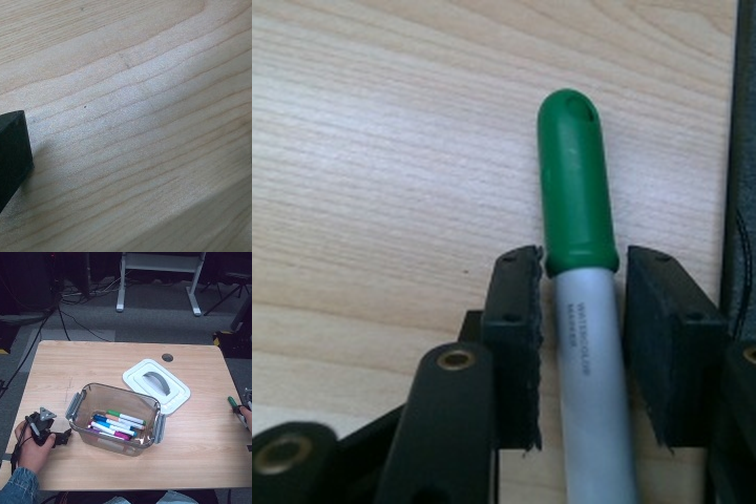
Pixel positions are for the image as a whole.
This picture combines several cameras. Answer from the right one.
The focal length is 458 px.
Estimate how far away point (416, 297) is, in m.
0.113
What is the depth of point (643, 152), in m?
0.125
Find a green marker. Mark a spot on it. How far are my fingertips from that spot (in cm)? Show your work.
Where the fingertips would meet: at (579, 278), depth ≈ 11.2 cm
Green marker: at (576, 198), depth ≈ 8.9 cm
Ahead = object depth − fingertip depth = 8.9 − 11.2 = -2.3 cm
Right of the fingertips ≈ -0.2 cm
Down from the fingertips ≈ -1.7 cm
Distance = √(ahead² + right² + down²) = √((-2.3)² + (-0.2)² + (-1.7)²) = 2.9 cm
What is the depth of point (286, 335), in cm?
11.0
